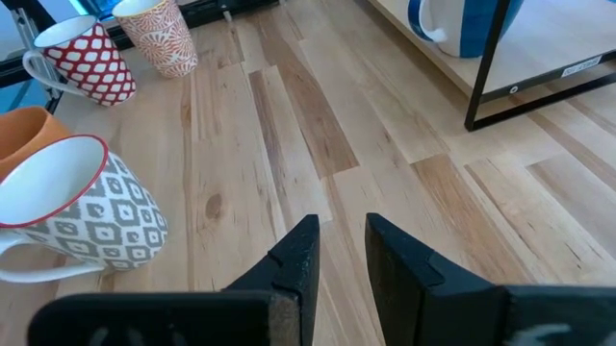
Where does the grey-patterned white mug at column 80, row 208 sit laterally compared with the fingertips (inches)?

6.7 inches to the left

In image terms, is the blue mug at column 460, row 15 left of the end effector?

no

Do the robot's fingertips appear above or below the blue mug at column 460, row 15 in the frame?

below

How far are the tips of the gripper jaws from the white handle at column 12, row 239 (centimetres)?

approximately 23.7 centimetres

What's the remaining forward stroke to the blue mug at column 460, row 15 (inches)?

approximately 8.4 inches

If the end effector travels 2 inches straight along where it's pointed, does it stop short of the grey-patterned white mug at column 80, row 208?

yes

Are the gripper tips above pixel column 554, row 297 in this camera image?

yes

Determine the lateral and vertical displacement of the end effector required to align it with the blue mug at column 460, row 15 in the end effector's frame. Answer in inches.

4.7 inches to the right, then 3.6 inches up

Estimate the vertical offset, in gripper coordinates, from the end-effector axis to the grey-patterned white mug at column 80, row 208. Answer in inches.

1.6 inches down

